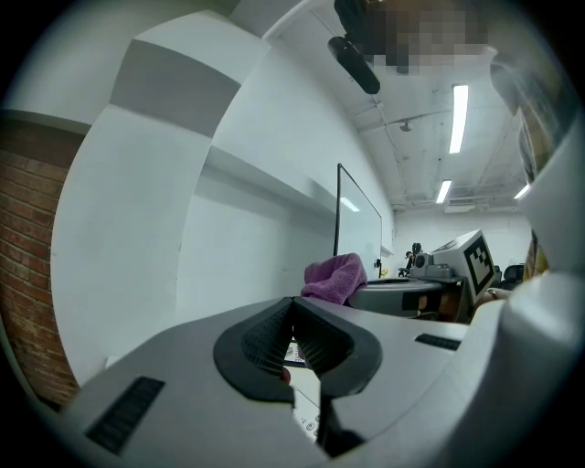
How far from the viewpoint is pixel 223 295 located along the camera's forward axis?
0.557 meters

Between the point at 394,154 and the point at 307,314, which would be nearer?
the point at 307,314

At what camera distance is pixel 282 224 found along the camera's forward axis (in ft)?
2.705

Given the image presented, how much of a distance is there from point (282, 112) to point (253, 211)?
0.602 m

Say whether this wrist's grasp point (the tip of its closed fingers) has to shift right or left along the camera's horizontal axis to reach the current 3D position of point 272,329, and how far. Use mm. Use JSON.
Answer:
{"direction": "left", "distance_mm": 21}

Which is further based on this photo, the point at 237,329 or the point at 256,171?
the point at 256,171

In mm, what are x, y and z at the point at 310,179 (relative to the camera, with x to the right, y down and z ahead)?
(110, -304, 782)

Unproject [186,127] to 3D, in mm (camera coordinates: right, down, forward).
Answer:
(-330, -326, 309)

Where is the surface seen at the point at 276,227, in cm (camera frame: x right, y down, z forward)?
(-8.8, -2.1, 79.0)

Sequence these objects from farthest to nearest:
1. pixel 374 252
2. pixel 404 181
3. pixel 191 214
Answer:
pixel 404 181 → pixel 374 252 → pixel 191 214

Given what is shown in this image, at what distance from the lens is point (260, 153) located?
1.783ft

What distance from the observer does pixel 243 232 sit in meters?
0.647

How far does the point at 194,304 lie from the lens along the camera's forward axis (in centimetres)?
46.2

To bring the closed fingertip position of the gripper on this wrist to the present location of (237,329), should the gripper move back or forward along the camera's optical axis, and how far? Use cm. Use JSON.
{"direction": "back", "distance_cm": 4.9}

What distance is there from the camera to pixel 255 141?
0.523 metres

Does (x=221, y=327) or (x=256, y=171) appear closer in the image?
(x=221, y=327)

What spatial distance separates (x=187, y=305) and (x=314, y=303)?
2.021 ft

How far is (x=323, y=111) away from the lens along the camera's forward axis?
1.012 metres

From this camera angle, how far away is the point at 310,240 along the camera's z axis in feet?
3.301

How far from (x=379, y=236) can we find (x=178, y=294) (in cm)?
180.1

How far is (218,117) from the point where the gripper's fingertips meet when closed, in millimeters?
528

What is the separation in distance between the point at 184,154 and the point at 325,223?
1.063 m

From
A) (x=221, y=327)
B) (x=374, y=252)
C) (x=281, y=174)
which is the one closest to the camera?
(x=221, y=327)

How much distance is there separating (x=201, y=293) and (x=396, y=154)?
121.87 inches

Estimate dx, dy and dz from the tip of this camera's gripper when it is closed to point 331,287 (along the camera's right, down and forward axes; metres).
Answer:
(0.027, -0.003, 0.006)

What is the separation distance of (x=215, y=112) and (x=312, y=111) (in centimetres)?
90.6

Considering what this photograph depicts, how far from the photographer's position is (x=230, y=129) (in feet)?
1.447
